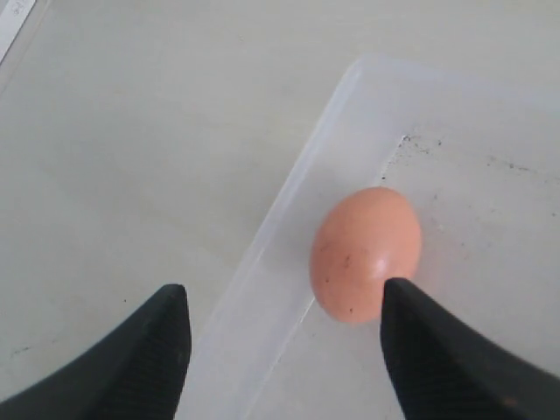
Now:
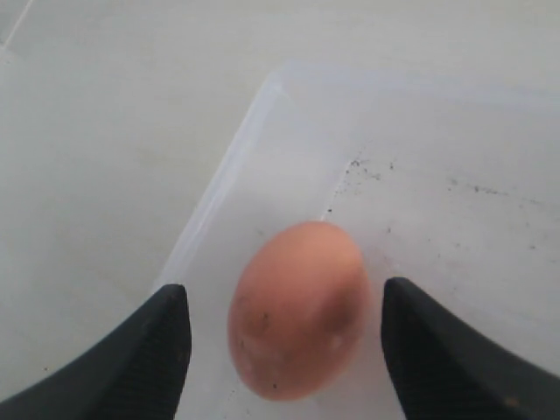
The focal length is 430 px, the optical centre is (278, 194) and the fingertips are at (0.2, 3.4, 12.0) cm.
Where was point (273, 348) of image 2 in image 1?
[352, 283]
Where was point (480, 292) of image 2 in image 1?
[508, 248]
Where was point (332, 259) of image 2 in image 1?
[399, 218]
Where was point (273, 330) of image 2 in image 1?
[353, 269]
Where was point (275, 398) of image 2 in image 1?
[347, 320]
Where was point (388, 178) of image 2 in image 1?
[436, 152]
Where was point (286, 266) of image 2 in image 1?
[361, 222]
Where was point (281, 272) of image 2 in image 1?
[357, 226]
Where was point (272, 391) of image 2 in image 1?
[348, 315]
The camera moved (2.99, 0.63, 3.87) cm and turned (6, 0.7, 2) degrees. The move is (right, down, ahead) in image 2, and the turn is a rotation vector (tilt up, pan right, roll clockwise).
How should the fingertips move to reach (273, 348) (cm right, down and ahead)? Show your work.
Same point in image 1: (352, 283)
Lens distortion: small
With the camera's turn undone = (352, 283) rotated by (-6, -0.7, -2) degrees = (352, 328)
Parallax in x = 352 - 273 = 79 px
Pixels from centre = 352 - 278 = 74 px
Depth = (focal length * move right - pixels from centre * move ahead) / parallax = (430 * 2.99 - 74 * 3.87) / 79 = (1285.7 - 286.38) / 79 = 999.32 / 79 = 12.6 cm
Right of the camera = (x - centre x) * depth / focal length = (273 - 278) * 12.6 / 430 = -0.1 cm
Down from the camera = (y - centre y) * depth / focal length = (348 - 194) * 12.6 / 430 = 4.5 cm
From the fingertips = (right, down, depth) - fingertips = (-0.1, 4.5, 12.6) - (0.2, 3.4, 12.0) = (-0.3, 1.1, 0.6) cm
Between the fingers? maybe
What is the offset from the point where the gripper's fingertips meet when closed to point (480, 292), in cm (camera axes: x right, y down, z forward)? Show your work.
Same point in image 1: (508, 248)
Lens distortion: small
With the camera's turn undone = (508, 248) rotated by (-6, -0.7, -2) degrees = (508, 286)
Parallax in x = 508 - 480 = 28 px
Pixels from centre = 508 - 278 = 230 px
Depth = (focal length * move right - pixels from centre * move ahead) / parallax = (430 * 2.99 - 230 * 3.87) / 28 = (1285.7 - 890.1) / 28 = 395.6 / 28 = 14.1 cm
Right of the camera = (x - centre x) * depth / focal length = (480 - 278) * 14.1 / 430 = 6.6 cm
Down from the camera = (y - centre y) * depth / focal length = (292 - 194) * 14.1 / 430 = 3.2 cm
From the fingertips = (right, down, depth) - fingertips = (6.6, 3.2, 14.1) - (0.2, 3.4, 12.0) = (6.4, -0.2, 2.1) cm
Between the fingers? no
